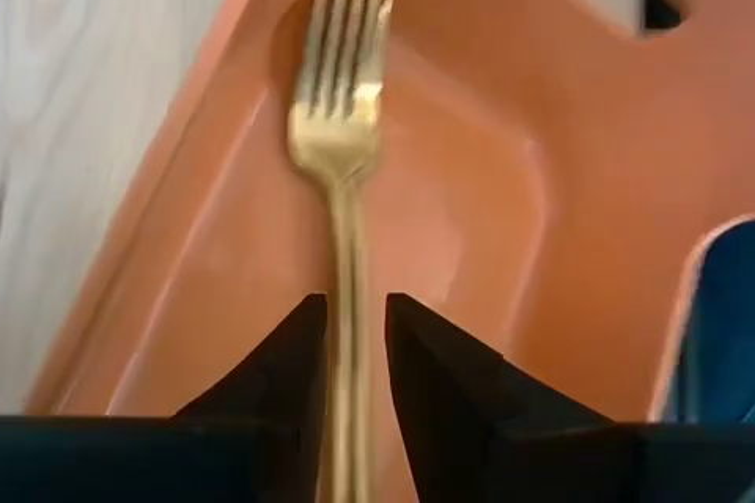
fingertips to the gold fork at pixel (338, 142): left: 0.1 centimeters, then up: 2.7 centimeters, then forward: 5.1 centimeters
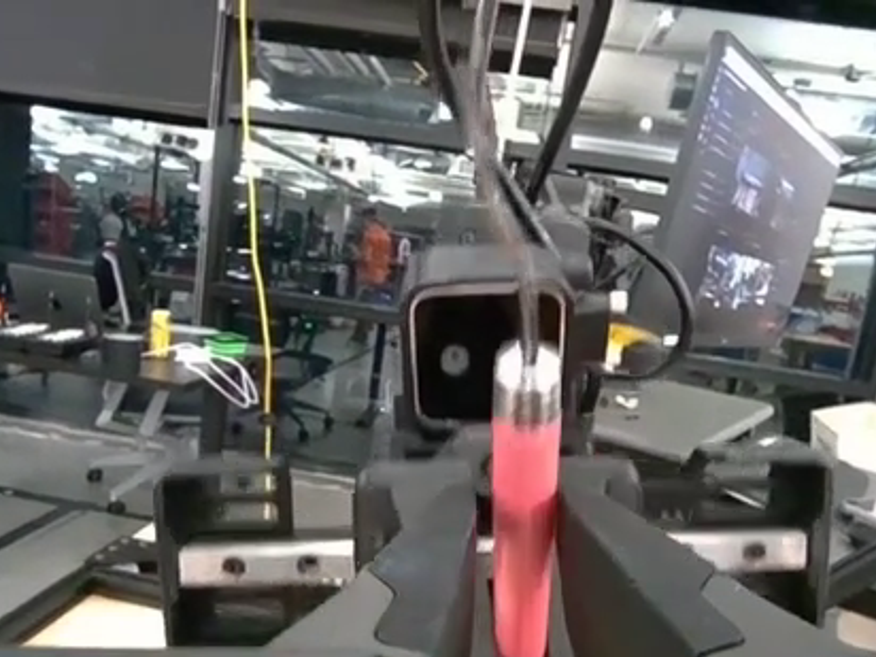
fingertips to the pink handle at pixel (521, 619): right: 0.2 centimeters, then down: 1.7 centimeters, then back: 0.5 centimeters
